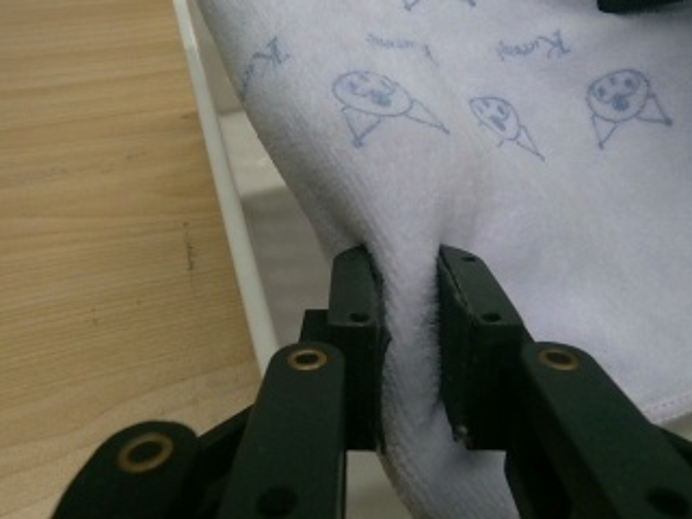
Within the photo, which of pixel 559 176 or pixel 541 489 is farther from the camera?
pixel 559 176

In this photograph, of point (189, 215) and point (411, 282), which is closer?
point (411, 282)

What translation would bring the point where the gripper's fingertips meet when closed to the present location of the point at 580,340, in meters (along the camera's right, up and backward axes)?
(0.054, -0.015, -0.017)

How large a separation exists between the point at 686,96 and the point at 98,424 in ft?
0.834

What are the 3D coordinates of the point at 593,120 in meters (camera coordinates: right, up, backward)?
(0.087, 0.049, -0.163)

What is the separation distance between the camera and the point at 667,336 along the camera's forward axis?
145mm

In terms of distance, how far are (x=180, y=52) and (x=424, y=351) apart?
30.1 cm

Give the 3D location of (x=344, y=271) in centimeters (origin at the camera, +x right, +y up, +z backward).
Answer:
(0.0, -0.2, -9.2)

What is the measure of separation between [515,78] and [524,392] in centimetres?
12.5

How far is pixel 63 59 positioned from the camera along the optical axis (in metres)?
0.303

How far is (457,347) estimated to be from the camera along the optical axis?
8.2 cm

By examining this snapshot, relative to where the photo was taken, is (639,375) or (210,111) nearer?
(639,375)

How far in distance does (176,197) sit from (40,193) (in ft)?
0.223

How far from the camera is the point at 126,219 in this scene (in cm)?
23.6

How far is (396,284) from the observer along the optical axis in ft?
0.308

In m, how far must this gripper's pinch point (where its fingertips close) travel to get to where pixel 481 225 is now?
0.030

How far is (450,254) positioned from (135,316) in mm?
160

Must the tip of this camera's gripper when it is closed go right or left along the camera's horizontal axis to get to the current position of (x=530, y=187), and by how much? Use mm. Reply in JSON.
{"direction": "right", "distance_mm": 44}

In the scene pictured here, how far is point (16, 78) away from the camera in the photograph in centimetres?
29.0

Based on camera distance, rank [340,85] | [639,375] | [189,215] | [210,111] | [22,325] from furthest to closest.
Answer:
[189,215], [22,325], [210,111], [639,375], [340,85]

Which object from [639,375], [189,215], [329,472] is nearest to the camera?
[329,472]

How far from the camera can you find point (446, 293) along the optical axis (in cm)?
9.0

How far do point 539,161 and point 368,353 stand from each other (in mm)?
103

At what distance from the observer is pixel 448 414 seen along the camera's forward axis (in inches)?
3.47

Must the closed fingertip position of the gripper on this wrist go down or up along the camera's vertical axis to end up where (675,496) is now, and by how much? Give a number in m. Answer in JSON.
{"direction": "down", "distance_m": 0.016}

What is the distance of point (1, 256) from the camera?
0.720 feet

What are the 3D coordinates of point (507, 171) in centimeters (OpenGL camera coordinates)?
(4.8, 2.6, -13.7)
